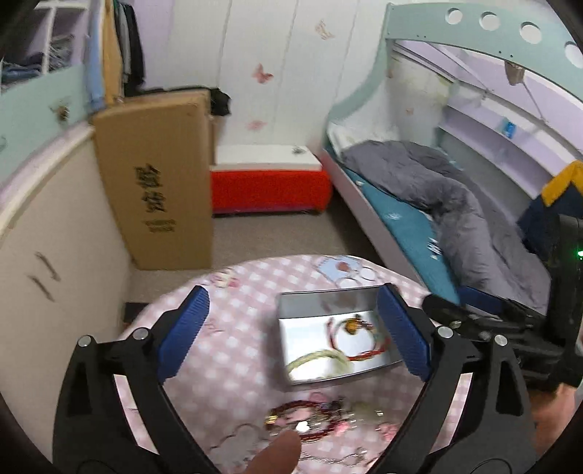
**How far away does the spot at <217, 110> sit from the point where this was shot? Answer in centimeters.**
It's 104.3 centimeters away.

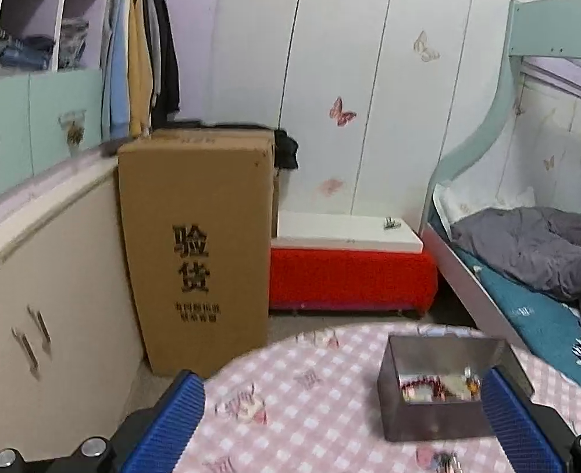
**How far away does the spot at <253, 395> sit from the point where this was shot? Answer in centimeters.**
It's 34.7 centimeters away.

